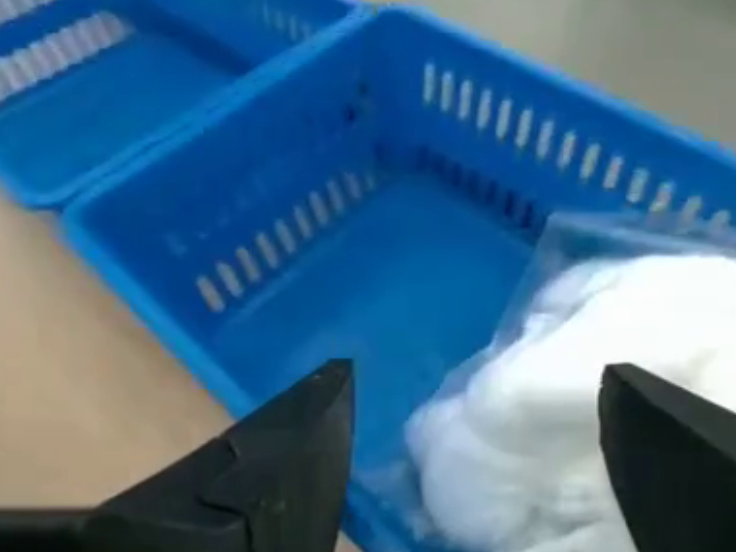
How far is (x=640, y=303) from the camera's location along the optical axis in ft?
0.405

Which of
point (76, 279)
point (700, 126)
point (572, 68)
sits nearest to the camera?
point (76, 279)

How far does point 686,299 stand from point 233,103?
0.388 feet

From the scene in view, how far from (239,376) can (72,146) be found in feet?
0.437

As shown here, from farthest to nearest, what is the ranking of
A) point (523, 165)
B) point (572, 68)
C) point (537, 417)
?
point (572, 68) > point (523, 165) > point (537, 417)

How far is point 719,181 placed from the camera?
0.138 metres

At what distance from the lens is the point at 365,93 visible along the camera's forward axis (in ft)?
0.628

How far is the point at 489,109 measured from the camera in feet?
0.584

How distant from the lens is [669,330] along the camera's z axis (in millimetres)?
116

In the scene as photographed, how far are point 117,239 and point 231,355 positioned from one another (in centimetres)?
4.7

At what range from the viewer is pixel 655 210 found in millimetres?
153

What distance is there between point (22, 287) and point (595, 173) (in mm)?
182

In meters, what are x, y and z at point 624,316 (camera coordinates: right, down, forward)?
(0.051, 0.008, 0.122)

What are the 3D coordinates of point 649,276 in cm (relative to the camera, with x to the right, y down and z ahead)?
(6.0, 0.0, 12.9)

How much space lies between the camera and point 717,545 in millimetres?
68

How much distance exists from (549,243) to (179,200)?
0.337 ft

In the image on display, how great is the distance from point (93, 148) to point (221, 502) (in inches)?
8.74

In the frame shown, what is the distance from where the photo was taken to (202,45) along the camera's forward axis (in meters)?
0.270

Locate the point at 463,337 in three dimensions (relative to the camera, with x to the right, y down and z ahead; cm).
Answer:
(2.8, 1.8, 17.8)

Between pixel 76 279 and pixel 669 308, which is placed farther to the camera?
pixel 76 279

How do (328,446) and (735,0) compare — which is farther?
(735,0)

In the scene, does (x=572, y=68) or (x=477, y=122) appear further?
(x=572, y=68)

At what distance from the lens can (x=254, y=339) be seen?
0.187m
